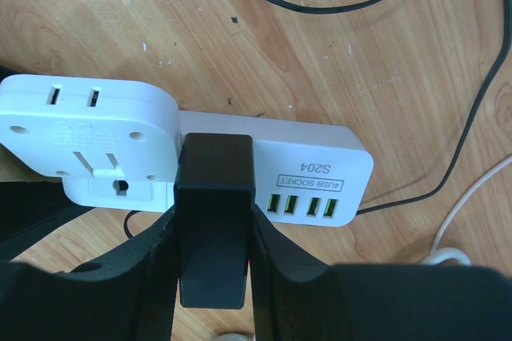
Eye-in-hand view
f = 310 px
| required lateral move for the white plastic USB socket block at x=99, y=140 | left |
